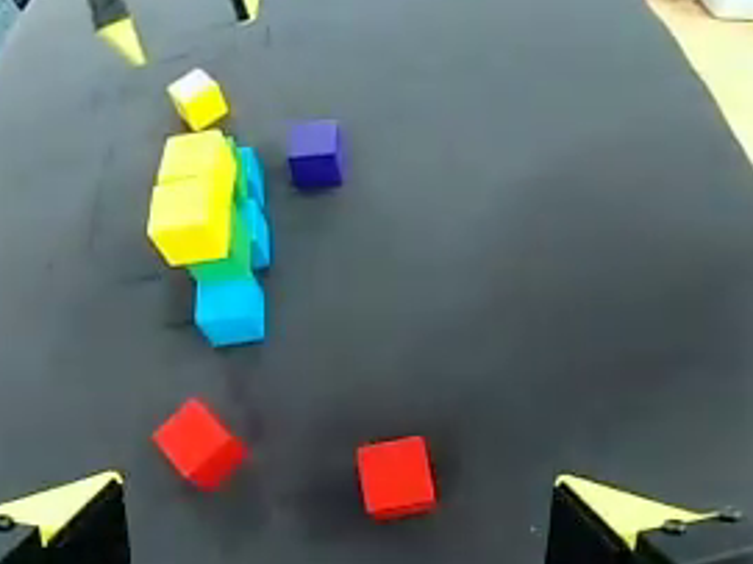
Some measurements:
> If the purple cube seen at 318,168 is pushed straight away from the yellow cube seen at 187,209, which way does the purple cube seen at 318,168 slide in the image, right or left?
right
> Which vertical edge of the picture, left or right, is furthest from the yellow cube seen at 187,209?
right
